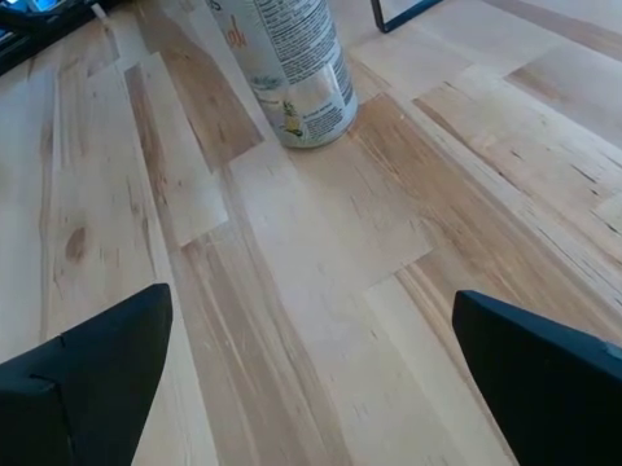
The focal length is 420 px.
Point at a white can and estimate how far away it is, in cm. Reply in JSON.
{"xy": [279, 31], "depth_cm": 20.3}
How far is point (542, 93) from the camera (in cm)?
22.4
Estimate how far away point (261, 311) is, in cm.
21.0
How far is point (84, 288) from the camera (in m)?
0.270
